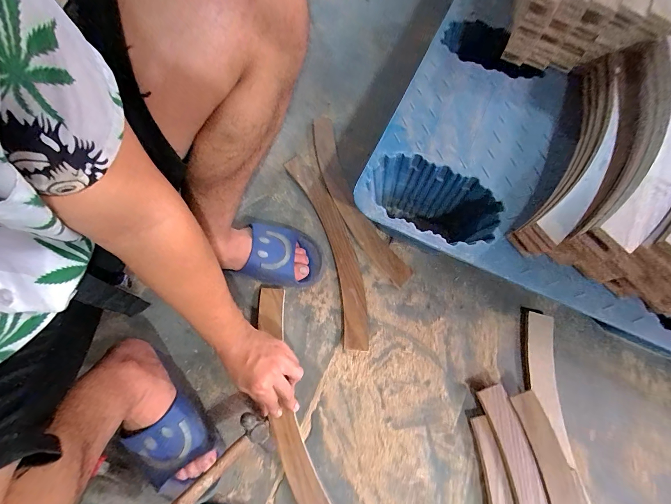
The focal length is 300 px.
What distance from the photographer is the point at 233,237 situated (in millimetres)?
534

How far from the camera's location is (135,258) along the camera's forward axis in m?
0.309

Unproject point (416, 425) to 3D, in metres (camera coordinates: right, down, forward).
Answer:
(0.141, 0.300, 0.521)

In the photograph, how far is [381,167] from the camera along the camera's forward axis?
0.560 meters

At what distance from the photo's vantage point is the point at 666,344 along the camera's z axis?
445 millimetres

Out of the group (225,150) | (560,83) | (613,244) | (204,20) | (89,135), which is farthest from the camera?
(560,83)

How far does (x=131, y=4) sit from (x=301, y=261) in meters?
0.423

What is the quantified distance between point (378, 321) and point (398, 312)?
0.142ft

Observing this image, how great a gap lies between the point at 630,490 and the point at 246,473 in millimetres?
615

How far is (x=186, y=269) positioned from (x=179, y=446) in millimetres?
322

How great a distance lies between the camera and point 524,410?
0.501 meters

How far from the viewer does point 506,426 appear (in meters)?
0.498

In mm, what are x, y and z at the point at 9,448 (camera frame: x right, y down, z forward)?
(-238, 143, 219)

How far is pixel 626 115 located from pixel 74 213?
80.4 cm

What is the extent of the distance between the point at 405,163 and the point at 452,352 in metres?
0.363

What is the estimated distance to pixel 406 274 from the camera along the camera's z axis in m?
0.606

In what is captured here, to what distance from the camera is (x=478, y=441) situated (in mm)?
504

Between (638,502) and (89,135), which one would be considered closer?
(89,135)

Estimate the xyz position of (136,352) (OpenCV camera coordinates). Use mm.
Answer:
(-322, 162, 487)

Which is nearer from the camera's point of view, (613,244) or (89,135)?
(89,135)

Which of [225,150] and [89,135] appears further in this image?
[225,150]

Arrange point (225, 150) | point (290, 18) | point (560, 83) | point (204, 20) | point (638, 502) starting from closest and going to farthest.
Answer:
point (204, 20) < point (290, 18) < point (225, 150) < point (638, 502) < point (560, 83)

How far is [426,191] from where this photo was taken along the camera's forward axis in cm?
60.0
